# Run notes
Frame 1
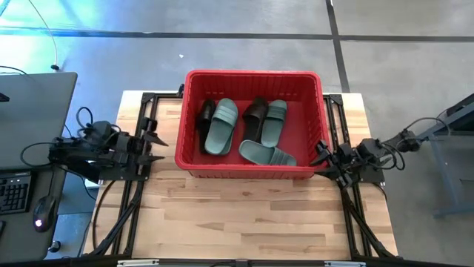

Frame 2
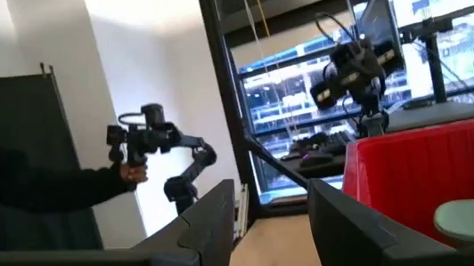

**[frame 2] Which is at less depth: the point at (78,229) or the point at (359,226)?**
Looks like the point at (359,226).

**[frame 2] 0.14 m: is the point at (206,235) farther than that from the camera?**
No

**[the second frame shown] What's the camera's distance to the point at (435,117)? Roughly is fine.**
It's roughly 1.0 m from the lens.

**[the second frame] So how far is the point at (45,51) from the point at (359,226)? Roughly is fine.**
About 2.9 m, straight-line.

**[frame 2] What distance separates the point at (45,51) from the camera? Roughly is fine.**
Roughly 2.4 m.

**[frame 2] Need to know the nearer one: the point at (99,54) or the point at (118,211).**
The point at (99,54), it seems.

